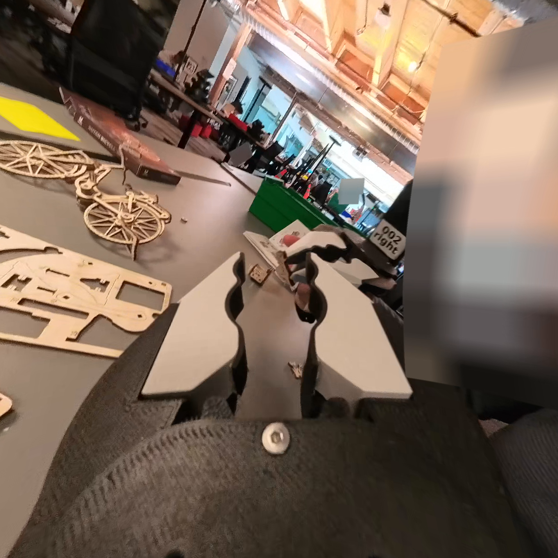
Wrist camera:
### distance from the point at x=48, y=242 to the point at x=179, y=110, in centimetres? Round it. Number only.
571

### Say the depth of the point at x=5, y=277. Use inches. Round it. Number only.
6

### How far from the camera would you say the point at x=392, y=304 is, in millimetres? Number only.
1087

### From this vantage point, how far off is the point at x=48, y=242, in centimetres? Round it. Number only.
19

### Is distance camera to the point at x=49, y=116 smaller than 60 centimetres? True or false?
True

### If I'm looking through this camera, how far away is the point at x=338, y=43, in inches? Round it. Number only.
191

